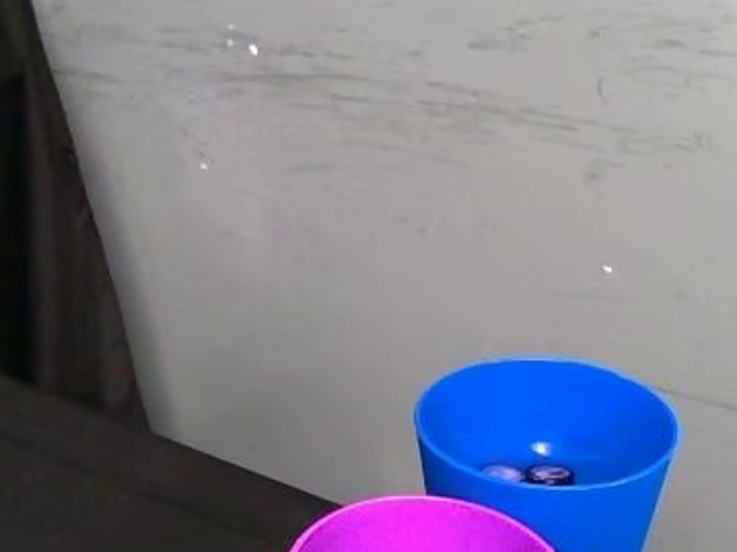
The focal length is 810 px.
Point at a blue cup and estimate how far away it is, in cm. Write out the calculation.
Pixel: (499, 412)
Endpoints: (451, 373), (648, 525)
Apparent size = √((648 − 451)² + (525 − 373)²) = 249 px
Physical size ≈ 6.6 cm
Distance = focal length × physical size ÷ apparent size = 810 × 6.6 ÷ 249 = 21.5 cm
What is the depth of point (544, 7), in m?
0.53
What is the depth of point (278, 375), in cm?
86.6
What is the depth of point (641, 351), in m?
0.60
